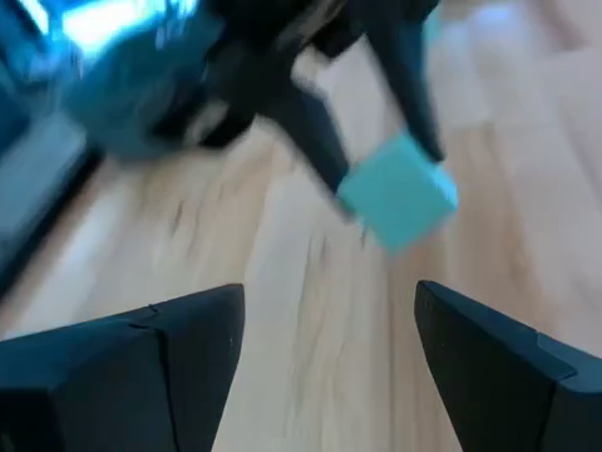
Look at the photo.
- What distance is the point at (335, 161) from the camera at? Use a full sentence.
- Looking through the camera, the point at (335, 161) is about 0.163 meters away.
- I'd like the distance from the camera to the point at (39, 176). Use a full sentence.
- The depth of the point at (39, 176) is 2.403 meters.
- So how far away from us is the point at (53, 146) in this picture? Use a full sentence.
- The range from the camera to the point at (53, 146) is 2.661 meters.
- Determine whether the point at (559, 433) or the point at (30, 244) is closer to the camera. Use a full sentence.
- In the depth comparison of the point at (559, 433) and the point at (30, 244), the closer one is the point at (559, 433).
